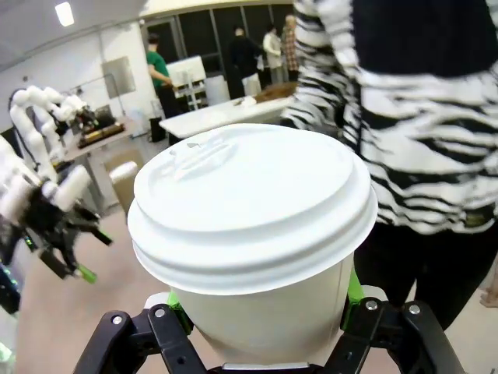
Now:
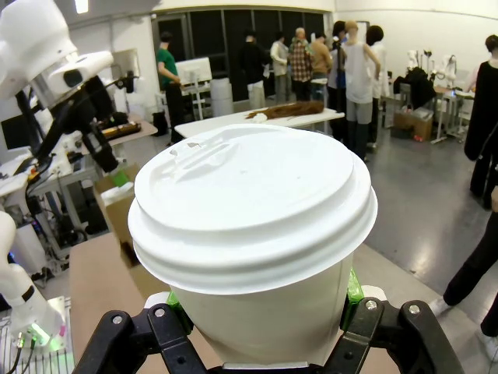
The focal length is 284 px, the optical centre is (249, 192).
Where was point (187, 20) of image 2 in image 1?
[176, 23]
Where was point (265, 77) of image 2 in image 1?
[259, 70]
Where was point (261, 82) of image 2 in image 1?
[255, 75]
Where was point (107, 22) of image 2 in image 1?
[96, 32]
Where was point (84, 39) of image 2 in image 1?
[74, 51]
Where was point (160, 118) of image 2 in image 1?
[157, 122]
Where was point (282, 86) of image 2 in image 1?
[279, 78]
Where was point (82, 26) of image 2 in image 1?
[71, 39]
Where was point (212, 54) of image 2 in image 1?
[205, 54]
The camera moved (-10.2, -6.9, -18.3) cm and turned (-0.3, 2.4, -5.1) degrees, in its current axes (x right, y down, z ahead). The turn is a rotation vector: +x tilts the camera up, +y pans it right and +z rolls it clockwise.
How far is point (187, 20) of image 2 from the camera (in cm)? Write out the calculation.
Match in image 1: (176, 23)
Lens distortion: too large to triangulate
Estimated depth ≈ 560.8 cm
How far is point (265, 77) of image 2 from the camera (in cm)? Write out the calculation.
Match in image 1: (259, 70)
Lens distortion: too large to triangulate
Estimated depth ≈ 455.8 cm
